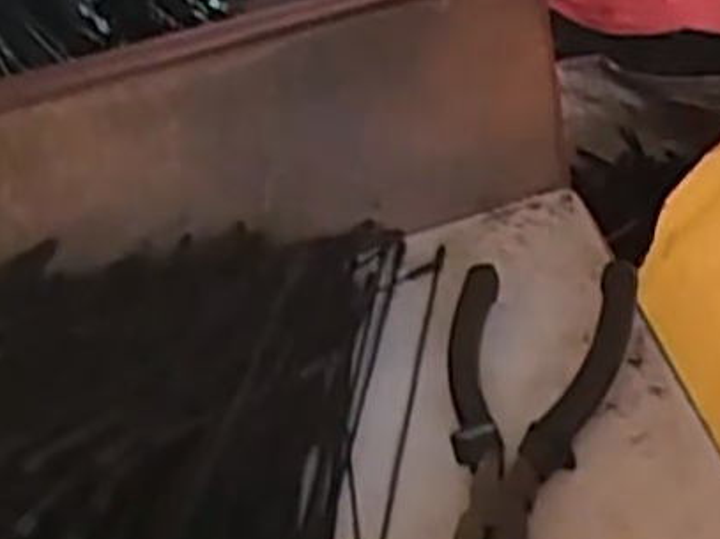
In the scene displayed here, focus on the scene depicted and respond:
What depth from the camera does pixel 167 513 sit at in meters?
0.425

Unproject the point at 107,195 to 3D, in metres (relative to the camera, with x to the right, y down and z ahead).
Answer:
(-0.105, -0.031, 0.548)

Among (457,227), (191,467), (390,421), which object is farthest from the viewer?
(457,227)

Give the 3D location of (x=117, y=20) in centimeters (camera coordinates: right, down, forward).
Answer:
(-14.2, -14.9, 78.8)

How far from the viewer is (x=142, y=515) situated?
0.420 metres

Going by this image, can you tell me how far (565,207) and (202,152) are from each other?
0.164 metres

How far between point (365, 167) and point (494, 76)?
0.233ft

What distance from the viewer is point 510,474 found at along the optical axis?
0.436 metres

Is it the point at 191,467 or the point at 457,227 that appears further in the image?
the point at 457,227

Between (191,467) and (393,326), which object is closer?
(191,467)

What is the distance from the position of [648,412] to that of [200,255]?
20.3cm

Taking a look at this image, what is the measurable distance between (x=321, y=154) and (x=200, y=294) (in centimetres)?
9.0

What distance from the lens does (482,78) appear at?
21.68 inches

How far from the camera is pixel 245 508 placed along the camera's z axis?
1.441 ft

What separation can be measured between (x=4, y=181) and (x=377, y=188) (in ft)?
0.508

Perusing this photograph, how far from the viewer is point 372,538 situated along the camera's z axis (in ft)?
1.457

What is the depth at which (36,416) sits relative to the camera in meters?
0.484

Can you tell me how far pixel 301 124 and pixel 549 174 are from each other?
11.8cm

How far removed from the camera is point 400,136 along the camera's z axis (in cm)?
56.1

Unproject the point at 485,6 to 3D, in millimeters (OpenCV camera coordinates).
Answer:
(55, -112, 529)

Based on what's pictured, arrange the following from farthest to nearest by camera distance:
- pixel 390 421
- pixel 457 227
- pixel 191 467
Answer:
pixel 457 227 > pixel 390 421 > pixel 191 467

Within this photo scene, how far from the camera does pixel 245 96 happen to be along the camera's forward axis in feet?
1.762
